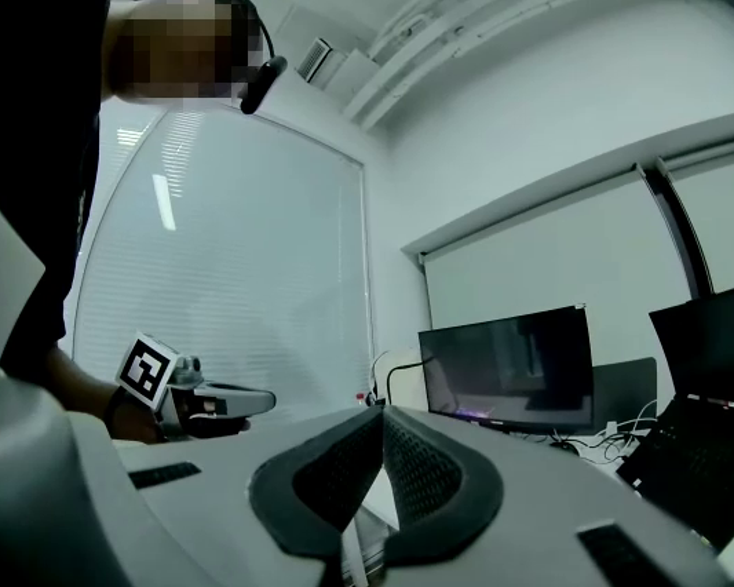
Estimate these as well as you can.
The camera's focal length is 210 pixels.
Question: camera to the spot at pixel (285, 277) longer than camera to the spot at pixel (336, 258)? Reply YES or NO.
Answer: NO

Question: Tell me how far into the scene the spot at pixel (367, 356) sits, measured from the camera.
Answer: about 98.6 cm

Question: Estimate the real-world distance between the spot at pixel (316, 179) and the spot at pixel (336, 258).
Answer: about 46.9 cm

